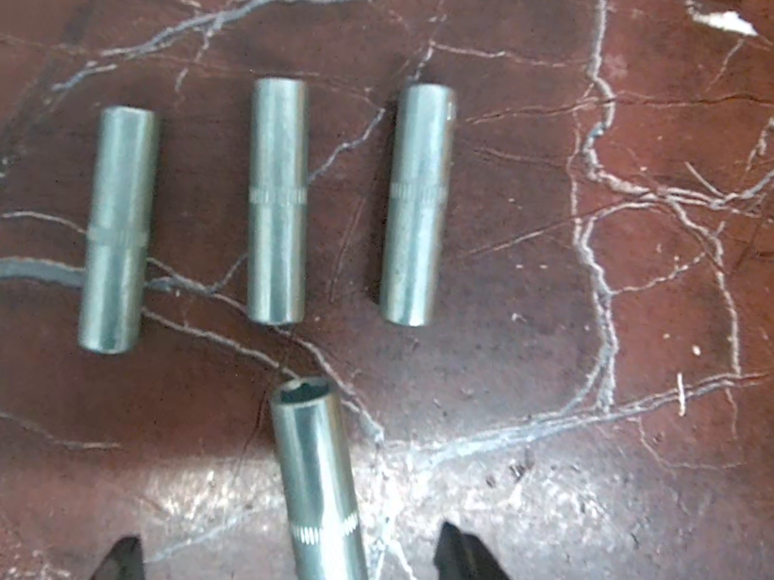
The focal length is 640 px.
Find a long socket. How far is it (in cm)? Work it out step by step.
Pixel: (306, 404)
Endpoints: (288, 514), (356, 503)
Span in the image = √((356 − 288)² + (514 − 503)²) = 69 px
True span ≈ 1.4 cm
Distance = focal length × true span ÷ span in the image = 640 × 1.4 ÷ 69 = 13.0 cm
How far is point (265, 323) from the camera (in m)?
0.13
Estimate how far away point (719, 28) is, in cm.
14.2
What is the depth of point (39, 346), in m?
0.14
